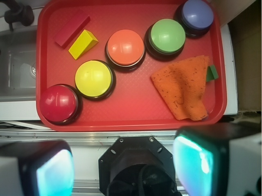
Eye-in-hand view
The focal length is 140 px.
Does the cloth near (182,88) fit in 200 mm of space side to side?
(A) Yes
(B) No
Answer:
(A)
